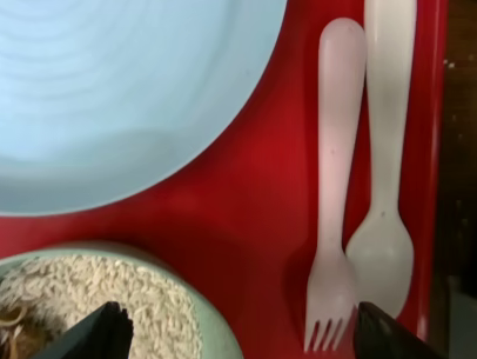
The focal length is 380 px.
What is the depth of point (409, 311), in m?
0.194
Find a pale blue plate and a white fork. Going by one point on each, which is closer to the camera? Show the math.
Pale blue plate: pixel (67, 70), depth ≈ 14.6 cm
White fork: pixel (333, 186), depth ≈ 17.4 cm
Compare the depths: 14.6 < 17.4
Closer: pale blue plate
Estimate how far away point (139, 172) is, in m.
0.144
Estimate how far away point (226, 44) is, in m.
0.148
